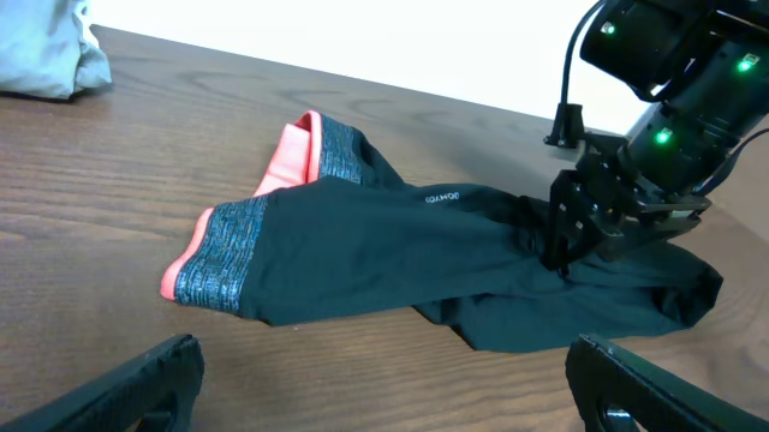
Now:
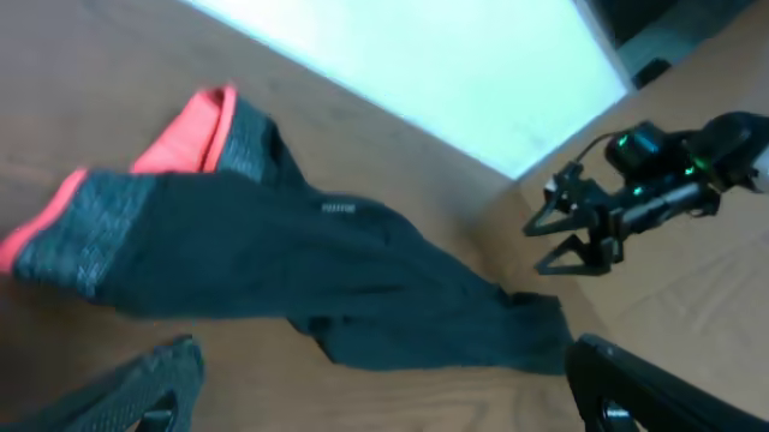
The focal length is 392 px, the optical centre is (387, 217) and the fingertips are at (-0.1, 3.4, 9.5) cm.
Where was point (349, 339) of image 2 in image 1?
[484, 321]
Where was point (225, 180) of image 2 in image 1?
[326, 187]
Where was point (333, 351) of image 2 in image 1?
[471, 336]
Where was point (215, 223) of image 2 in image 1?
[327, 228]
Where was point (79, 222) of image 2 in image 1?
[215, 248]
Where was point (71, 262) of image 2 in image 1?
[216, 282]
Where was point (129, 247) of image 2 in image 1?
[257, 261]
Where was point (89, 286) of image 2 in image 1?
[233, 300]
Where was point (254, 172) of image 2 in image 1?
[352, 176]
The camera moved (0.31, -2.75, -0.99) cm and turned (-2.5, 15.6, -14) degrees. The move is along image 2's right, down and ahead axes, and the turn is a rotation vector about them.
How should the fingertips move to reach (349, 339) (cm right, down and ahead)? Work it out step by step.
Match in image 1: (484, 321)
Lens distortion: small
Corrected for the turn = (484, 321) rotated by (2.5, -15.6, 14) degrees = (351, 308)
Parallax in y = 308 - 339 = -31 px
Pixels from centre = 308 - 217 = 91 px
Depth = (focal length × move down - pixels from centre × move ahead) / parallax = (392 × (-2.75) - 91 × (-0.99)) / (-31) = (-1078 - (-90.09)) / (-31) = -987.91 / (-31) = 31.9 cm
Right of the camera = (x - centre x) × depth / focal length = (349 - 387) × 31.9 / 392 = -3.1 cm
Down from the camera = (y - centre y) × depth / focal length = (339 - 217) × 31.9 / 392 = 9.9 cm
Offset = (right, down, depth) - fingertips = (-3.1, 9.9, 31.9) - (-0.1, 3.4, 9.5) = (-3.0, 6.5, 22.4) cm
Between the fingers? no
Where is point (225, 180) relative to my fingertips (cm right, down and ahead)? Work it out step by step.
Match in image 1: (326, 187)
Lens distortion: small
Corrected for the turn = (326, 187) rotated by (2.5, -15.6, 14) degrees = (222, 138)
Parallax in y = 138 - 180 = -42 px
Pixels from centre = 138 - 217 = -79 px
Depth = (focal length × move down - pixels from centre × move ahead) / parallax = (392 × (-2.75) - (-79) × (-0.99)) / (-42) = (-1078 - 78.21) / (-42) = -1156.21 / (-42) = 27.5 cm
Right of the camera = (x - centre x) × depth / focal length = (225 - 387) × 27.5 / 392 = -11.4 cm
Down from the camera = (y - centre y) × depth / focal length = (180 - 217) × 27.5 / 392 = -2.6 cm
Offset = (right, down, depth) - fingertips = (-11.4, -2.6, 27.5) - (-0.1, 3.4, 9.5) = (-11.3, -6.0, 18.0) cm
Between the fingers? no
